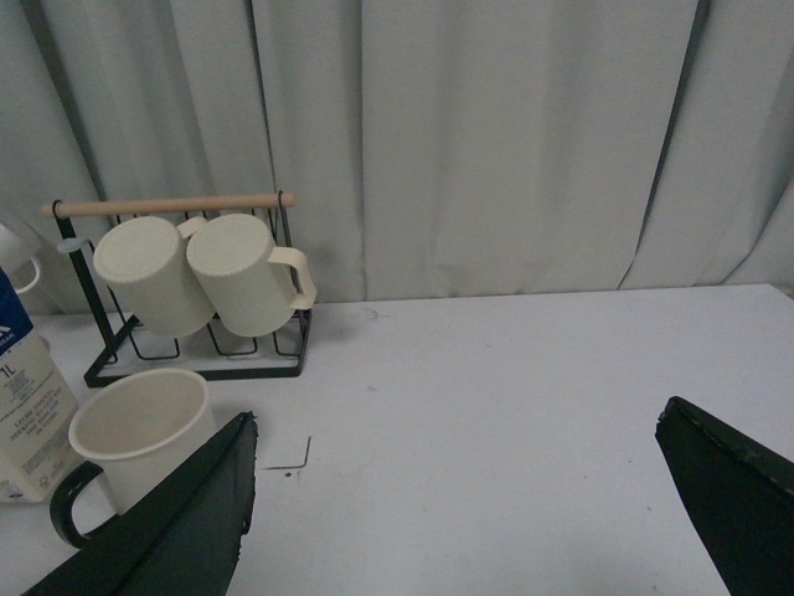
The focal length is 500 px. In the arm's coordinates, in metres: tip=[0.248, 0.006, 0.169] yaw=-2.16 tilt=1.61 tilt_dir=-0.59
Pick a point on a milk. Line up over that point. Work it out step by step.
Milk: at (25, 399)
Where the gripper would land: below the image
Error right in the image ≈ -0.261 m
Error up in the image ≈ 0.182 m
Image right, in the arm's axes = (cos(yaw), sin(yaw)) = (cos(-2.16), sin(-2.16)) = (-0.556, -0.831)
Image up, in the arm's axes = (-sin(yaw), cos(yaw)) = (0.831, -0.556)
Move = error right × image right + error up × image up = -0.261 × (-0.556, -0.831) + 0.182 × (0.831, -0.556) = (0.296, 0.116) m
New position = tip + move = (0.248, 0.006) + (0.296, 0.116) = (0.544, 0.122) m
Length of the move = √(0.296² + 0.116²) = 0.318 m
Lined up to begin with (within 0.02 m)? 0.318 ≥ 0.02, so no
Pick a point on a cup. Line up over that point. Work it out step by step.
Cup: at (130, 427)
Where the gripper would land: below the image
Error right in the image ≈ -0.229 m
Error up in the image ≈ 0.226 m
Image right, in the arm's axes = (cos(yaw), sin(yaw)) = (cos(-2.16), sin(-2.16)) = (-0.556, -0.831)
Image up, in the arm's axes = (-sin(yaw), cos(yaw)) = (0.831, -0.556)
Move = error right × image right + error up × image up = -0.229 × (-0.556, -0.831) + 0.226 × (0.831, -0.556) = (0.315, 0.065) m
New position = tip + move = (0.248, 0.006) + (0.315, 0.065) = (0.563, 0.071) m
Length of the move = √(0.315² + 0.065²) = 0.322 m
Lined up to begin with (within 0.02 m)? 0.322 ≥ 0.02, so no
